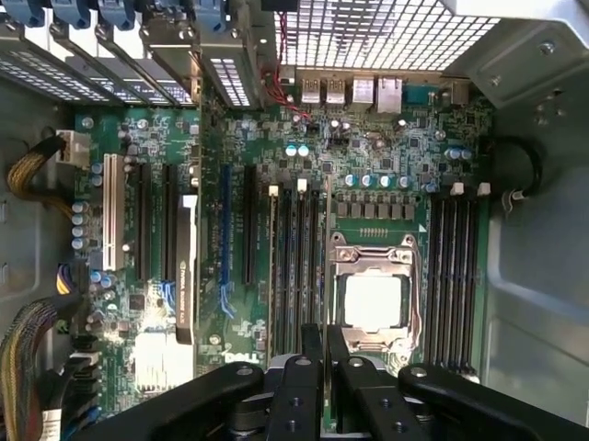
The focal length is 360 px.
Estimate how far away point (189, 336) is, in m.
0.21
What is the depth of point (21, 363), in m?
0.20
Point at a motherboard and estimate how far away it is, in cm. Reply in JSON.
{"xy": [232, 229], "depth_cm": 28.0}
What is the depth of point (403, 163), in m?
0.28
